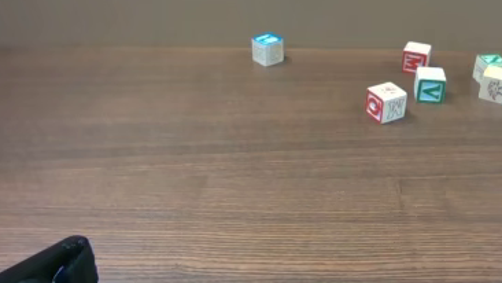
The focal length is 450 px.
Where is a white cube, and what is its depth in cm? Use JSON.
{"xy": [386, 95], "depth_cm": 45.0}
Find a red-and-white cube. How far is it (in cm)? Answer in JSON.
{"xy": [416, 52], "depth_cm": 54.6}
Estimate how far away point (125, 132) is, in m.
0.44
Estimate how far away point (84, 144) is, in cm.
41.8
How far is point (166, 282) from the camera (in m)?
0.29
